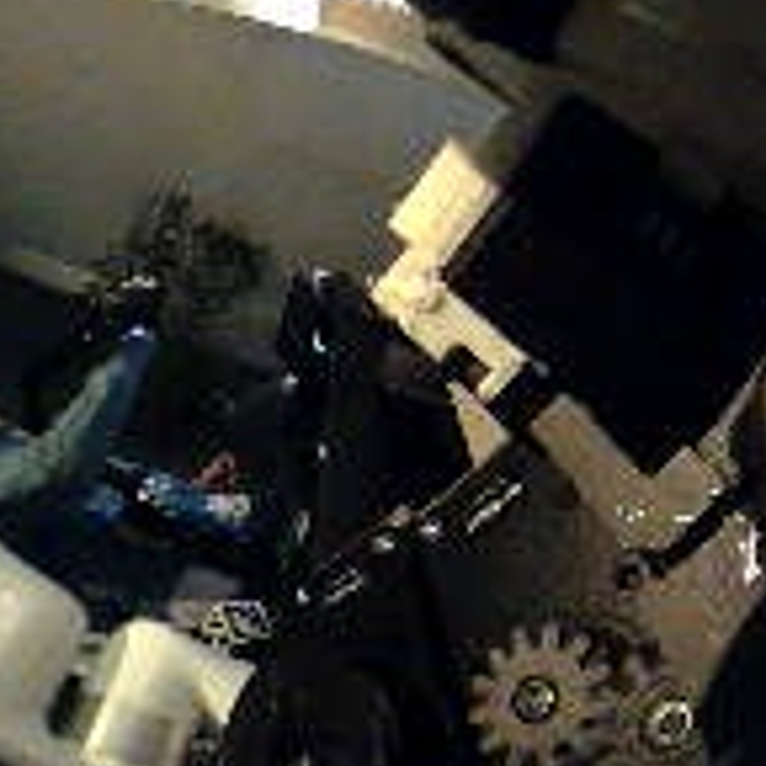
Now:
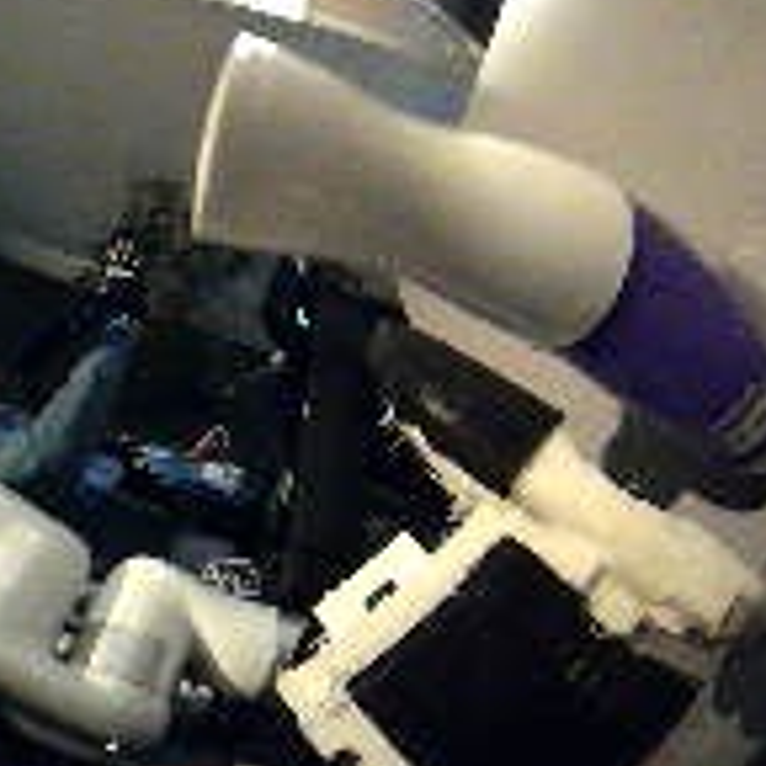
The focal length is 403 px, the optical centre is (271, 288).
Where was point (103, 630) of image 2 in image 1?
[102, 706]
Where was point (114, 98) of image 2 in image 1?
[123, 109]
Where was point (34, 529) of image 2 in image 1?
[23, 585]
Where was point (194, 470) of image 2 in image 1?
[200, 502]
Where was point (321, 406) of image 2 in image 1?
[336, 443]
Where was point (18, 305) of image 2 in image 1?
[21, 317]
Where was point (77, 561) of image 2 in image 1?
[71, 620]
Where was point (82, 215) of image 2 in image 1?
[88, 227]
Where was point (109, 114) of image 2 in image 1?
[117, 125]
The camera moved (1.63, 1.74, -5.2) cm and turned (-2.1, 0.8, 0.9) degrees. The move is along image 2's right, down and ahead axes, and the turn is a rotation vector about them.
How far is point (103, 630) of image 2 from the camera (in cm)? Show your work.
In image 1: (102, 706)
Lens distortion: too large to triangulate
Depth ≈ 24.6 cm
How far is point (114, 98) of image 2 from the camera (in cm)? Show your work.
In image 1: (123, 109)
Lens distortion: too large to triangulate
Depth ≈ 191.0 cm
